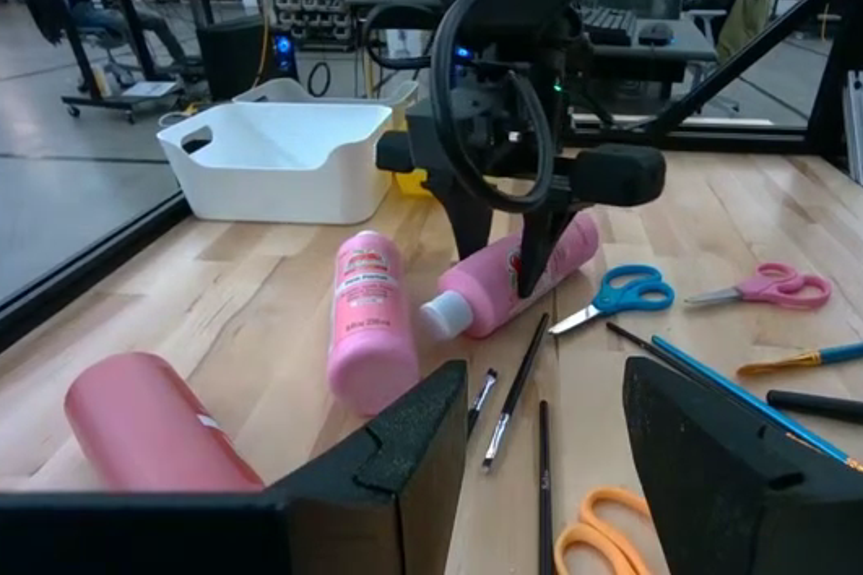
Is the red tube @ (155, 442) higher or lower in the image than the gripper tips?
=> lower
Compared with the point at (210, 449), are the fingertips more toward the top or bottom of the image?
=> top
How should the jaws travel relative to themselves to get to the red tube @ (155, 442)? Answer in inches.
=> left by 6.0, down by 3.0 and forward by 3.2
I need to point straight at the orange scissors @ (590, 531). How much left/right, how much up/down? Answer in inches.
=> right by 1.2 and down by 5.0
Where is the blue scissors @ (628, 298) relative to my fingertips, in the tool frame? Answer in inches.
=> right by 3.3, down by 3.4 and forward by 10.7
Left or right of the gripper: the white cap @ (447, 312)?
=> left
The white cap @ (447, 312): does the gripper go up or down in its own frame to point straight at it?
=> down
